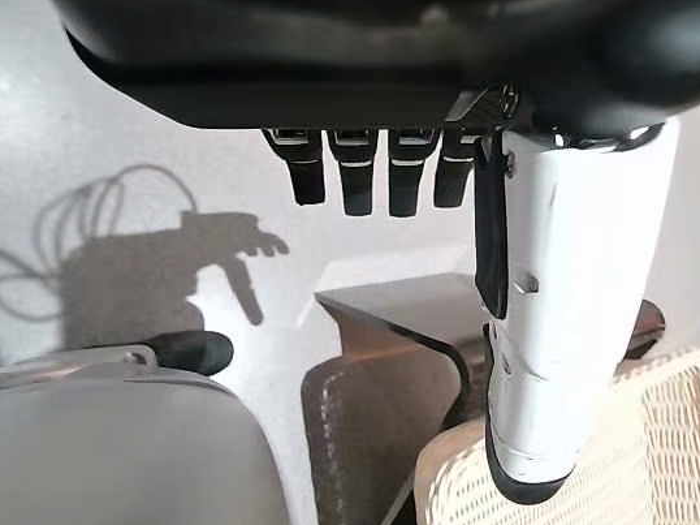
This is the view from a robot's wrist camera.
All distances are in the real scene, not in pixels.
Going straight from the spot at pixel 385,267 to the spot at pixel 355,404 covers 231 mm.
The estimated depth of the spot at pixel 258,370 from the camera is 634 mm.
Of the spot at pixel 151,322 and the spot at pixel 355,404, the more remote from the camera is the spot at pixel 355,404.
By my estimate, the spot at pixel 323,496 is 653 mm from the camera.
